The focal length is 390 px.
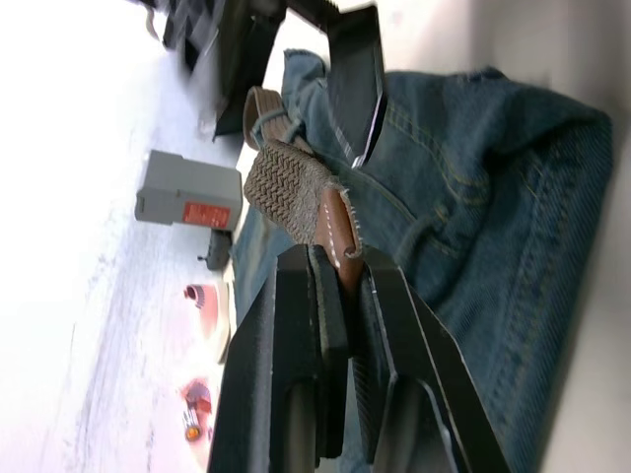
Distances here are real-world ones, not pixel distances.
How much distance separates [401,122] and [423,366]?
0.196 metres

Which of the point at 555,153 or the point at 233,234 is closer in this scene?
the point at 555,153

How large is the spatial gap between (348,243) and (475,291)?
12.0cm

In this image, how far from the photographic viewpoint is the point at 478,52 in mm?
211

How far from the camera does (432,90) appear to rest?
0.688ft

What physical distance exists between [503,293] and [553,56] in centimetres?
10.5

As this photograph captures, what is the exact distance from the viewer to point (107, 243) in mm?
719

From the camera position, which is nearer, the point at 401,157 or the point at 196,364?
the point at 401,157

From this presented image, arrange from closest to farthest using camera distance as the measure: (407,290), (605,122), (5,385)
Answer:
1. (407,290)
2. (605,122)
3. (5,385)

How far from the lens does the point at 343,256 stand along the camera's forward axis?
7.6 cm

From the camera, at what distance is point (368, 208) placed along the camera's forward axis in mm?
262

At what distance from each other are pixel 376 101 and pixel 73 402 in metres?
0.623

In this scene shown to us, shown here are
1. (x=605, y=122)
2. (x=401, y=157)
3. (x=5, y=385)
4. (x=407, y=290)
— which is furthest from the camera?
(x=5, y=385)

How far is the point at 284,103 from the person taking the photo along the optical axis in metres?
0.452

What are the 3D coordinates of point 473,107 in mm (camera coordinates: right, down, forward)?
(73, -58, 176)

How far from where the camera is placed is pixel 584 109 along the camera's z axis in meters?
0.141

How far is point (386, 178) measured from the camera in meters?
0.245

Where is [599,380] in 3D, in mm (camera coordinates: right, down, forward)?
(100, 52, 133)

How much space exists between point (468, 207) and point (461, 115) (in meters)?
0.047

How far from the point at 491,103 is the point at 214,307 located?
1.878ft

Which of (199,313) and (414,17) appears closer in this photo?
(414,17)

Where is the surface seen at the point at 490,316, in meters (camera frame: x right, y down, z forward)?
(0.076, 0.036, 0.166)

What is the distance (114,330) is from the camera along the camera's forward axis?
0.630 metres
